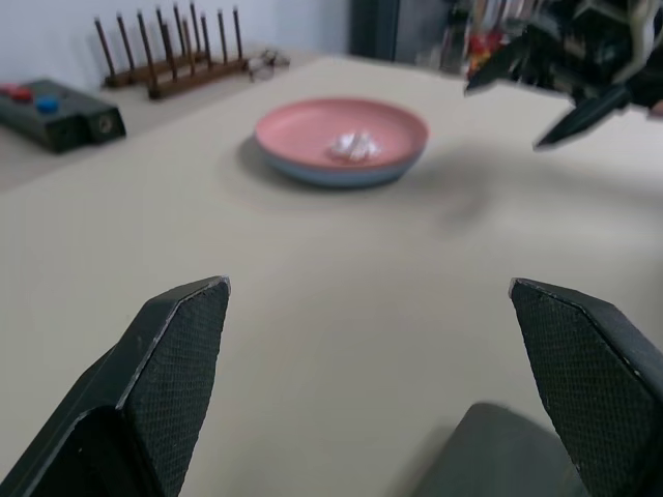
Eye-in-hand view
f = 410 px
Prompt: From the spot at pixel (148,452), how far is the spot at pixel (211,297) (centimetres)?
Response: ~4 cm

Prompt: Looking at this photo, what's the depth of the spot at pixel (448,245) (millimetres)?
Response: Maybe 334 mm.

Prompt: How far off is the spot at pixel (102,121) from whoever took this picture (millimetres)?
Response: 468 mm or so.

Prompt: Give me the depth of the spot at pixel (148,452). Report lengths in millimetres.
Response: It's about 61 mm away.

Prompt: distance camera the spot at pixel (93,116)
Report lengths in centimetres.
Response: About 46 cm from the camera.

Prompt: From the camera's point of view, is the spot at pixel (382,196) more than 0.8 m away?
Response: No.

